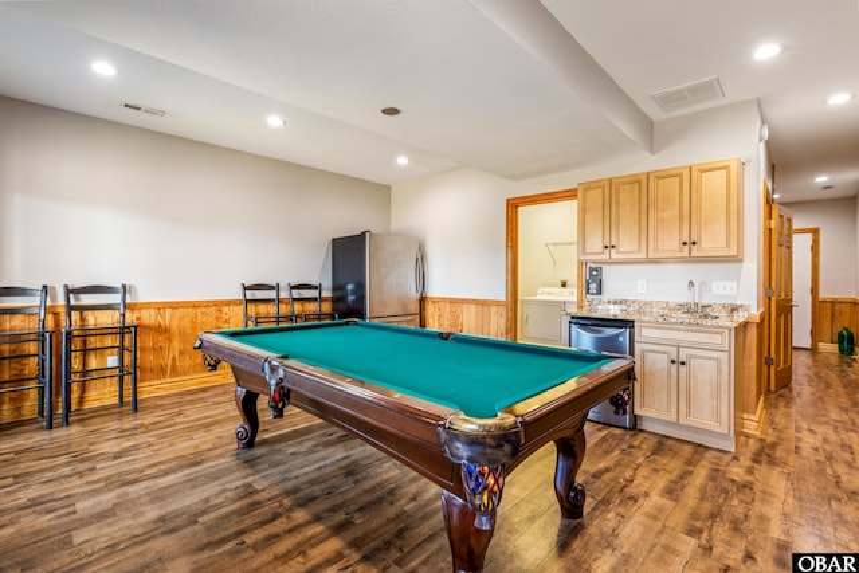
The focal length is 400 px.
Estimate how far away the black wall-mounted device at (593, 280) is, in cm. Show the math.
Edge pixels: (593, 265), (593, 296)
Physical size ≈ 29.0 cm
Size in the image = 296 − 265 = 31 px
Distance = focal length × physical size ÷ size in the image = 400 × 29.0 ÷ 31 = 374.2 cm
